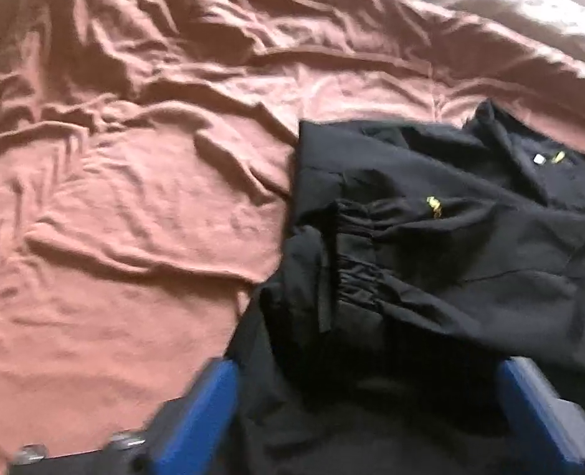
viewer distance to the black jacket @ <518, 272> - 26.9 centimeters
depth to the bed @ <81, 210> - 31.9 centimeters
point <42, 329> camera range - 23.9 centimeters
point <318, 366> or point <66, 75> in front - point <318, 366>
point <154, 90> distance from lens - 44.2 centimeters
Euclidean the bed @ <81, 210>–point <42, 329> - 12.1 centimeters
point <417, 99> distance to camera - 47.1 centimeters
